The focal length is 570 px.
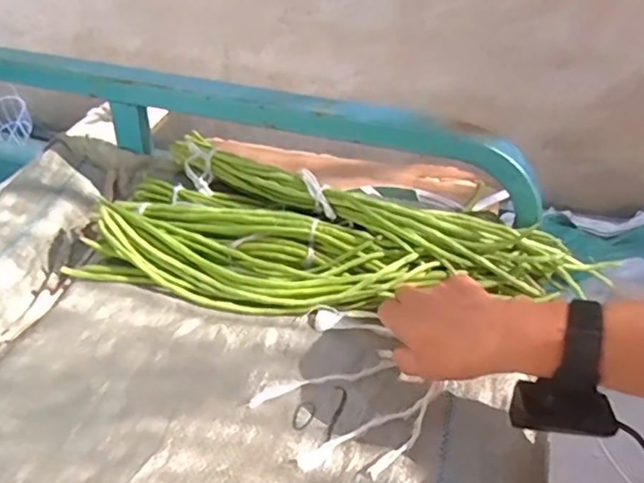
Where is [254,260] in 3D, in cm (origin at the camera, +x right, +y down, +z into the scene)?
(-7.0, 2.0, 58.8)

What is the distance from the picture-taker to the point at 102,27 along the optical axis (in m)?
2.034

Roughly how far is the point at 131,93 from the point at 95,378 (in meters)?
0.339

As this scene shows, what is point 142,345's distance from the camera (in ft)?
1.725

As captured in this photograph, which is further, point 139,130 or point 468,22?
point 468,22

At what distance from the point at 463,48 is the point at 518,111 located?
322 millimetres

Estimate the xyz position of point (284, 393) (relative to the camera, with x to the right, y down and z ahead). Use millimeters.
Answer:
(-33, 132, 489)

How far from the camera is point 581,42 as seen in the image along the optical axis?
6.046 ft

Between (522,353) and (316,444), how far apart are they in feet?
0.583

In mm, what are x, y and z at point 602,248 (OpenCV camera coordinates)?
(973, 24, 1985)

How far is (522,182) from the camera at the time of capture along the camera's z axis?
1.987ft

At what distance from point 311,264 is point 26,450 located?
30.6 cm

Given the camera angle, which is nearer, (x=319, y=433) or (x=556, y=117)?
(x=319, y=433)

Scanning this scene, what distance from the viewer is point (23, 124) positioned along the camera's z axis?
2283mm

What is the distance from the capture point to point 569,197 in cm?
221.0

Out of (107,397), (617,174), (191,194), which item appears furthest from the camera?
(617,174)

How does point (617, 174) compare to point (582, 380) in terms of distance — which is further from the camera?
point (617, 174)

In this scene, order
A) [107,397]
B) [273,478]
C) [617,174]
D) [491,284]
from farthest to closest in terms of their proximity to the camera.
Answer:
1. [617,174]
2. [491,284]
3. [107,397]
4. [273,478]

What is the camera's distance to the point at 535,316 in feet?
1.312

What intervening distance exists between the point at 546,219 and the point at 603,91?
0.469m

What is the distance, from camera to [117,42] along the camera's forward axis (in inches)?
81.65

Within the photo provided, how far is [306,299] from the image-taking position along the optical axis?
0.552 meters

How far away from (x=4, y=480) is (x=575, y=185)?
2.138 meters
